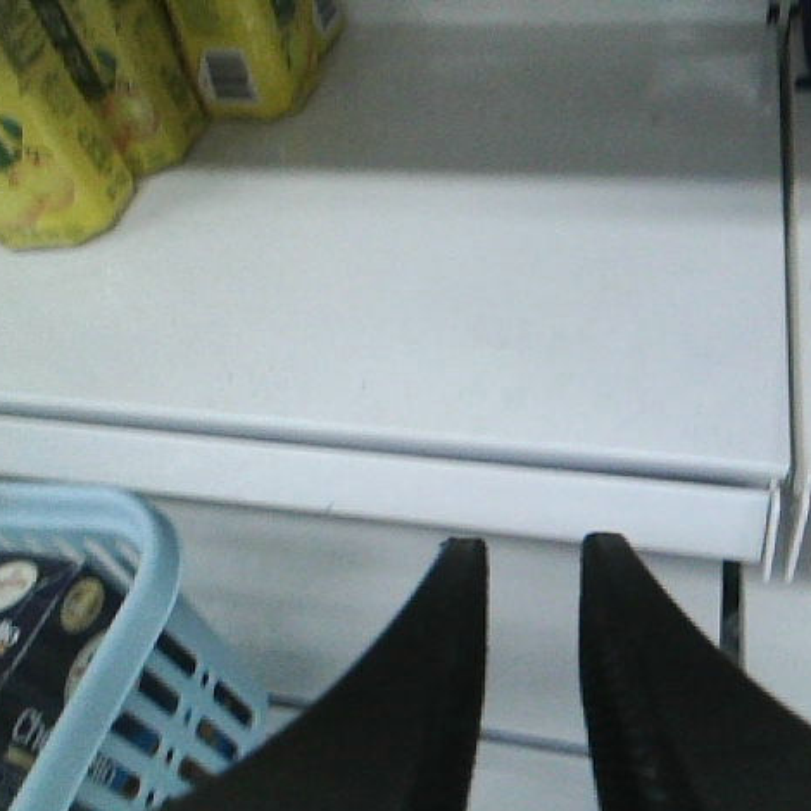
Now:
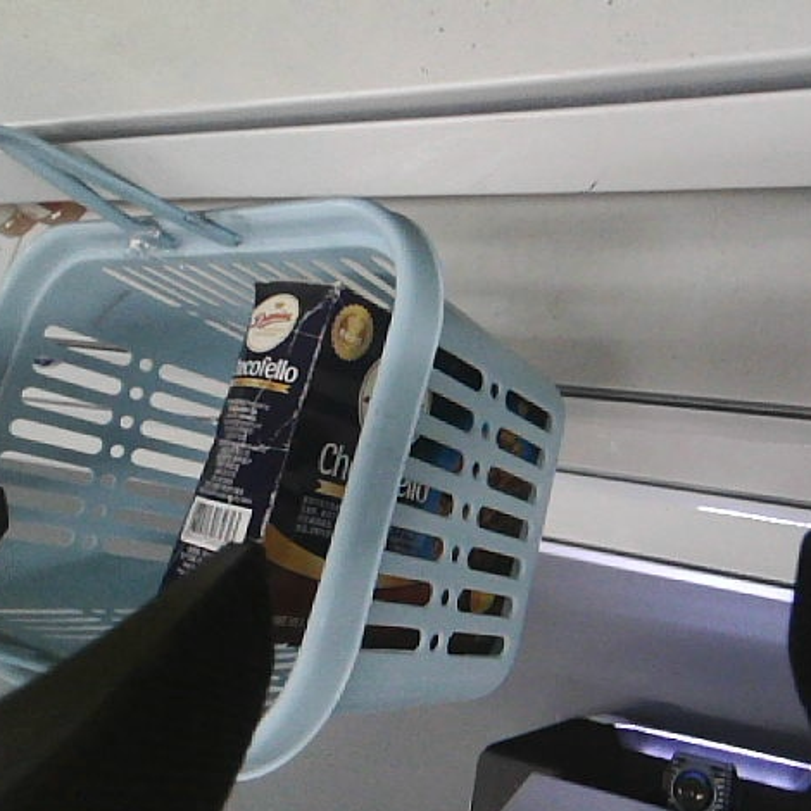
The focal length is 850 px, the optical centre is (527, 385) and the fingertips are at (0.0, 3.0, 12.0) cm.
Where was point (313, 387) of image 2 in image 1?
[29, 653]
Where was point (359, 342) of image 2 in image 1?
[85, 617]
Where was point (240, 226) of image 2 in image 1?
out of view
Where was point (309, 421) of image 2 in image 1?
[15, 686]
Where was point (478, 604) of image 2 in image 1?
out of view
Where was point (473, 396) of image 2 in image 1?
[184, 682]
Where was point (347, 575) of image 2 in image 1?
out of view
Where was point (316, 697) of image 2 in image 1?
out of view
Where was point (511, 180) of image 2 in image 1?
[259, 493]
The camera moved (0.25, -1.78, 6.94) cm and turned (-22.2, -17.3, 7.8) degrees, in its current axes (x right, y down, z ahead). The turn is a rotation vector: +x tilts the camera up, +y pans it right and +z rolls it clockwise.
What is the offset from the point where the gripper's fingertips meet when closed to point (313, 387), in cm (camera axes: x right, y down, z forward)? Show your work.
Match in image 1: (29, 653)
Lens distortion: too large to triangulate
Depth by eye ≈ 27.7 cm
Right of the camera = (x - centre x) × depth / focal length = (313 - 527) × 27.7 / 850 = -7.0 cm
Down from the camera = (y - centre y) × depth / focal length = (387 - 385) × 27.7 / 850 = 0.1 cm
From the fingertips = (right, down, depth) - fingertips = (-7.0, 0.1, 27.7) - (0.0, 3.0, 12.0) = (-7.0, -2.9, 15.7) cm
Between the fingers? no
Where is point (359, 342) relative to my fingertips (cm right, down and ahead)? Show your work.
Match in image 1: (85, 617)
Lens distortion: small, but the shift is too small to rely on once the turn is undone
Depth by eye ≈ 29.3 cm
Right of the camera = (x - centre x) × depth / focal length = (359 - 527) × 29.3 / 850 = -5.8 cm
Down from the camera = (y - centre y) × depth / focal length = (342 - 385) × 29.3 / 850 = -1.5 cm
From the fingertips = (right, down, depth) - fingertips = (-5.8, -1.5, 29.3) - (0.0, 3.0, 12.0) = (-5.8, -4.5, 17.3) cm
Between the fingers? no
